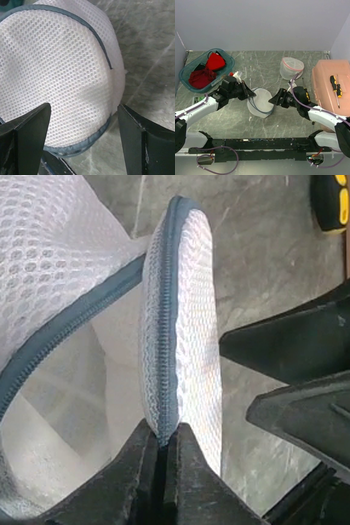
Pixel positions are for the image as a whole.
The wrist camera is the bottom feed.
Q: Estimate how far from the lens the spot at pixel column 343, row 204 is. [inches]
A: Somewhere near 17.3in.
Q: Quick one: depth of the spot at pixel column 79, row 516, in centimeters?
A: 8.0cm.
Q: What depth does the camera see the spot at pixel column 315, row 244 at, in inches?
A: 18.5in or so.
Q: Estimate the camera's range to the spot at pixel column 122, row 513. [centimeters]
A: The camera is 8.0cm from the spot at pixel column 122, row 513.
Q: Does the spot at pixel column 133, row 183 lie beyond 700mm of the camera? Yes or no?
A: No.
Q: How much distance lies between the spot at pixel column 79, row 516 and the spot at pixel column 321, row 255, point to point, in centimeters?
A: Somewhere around 44.2cm.
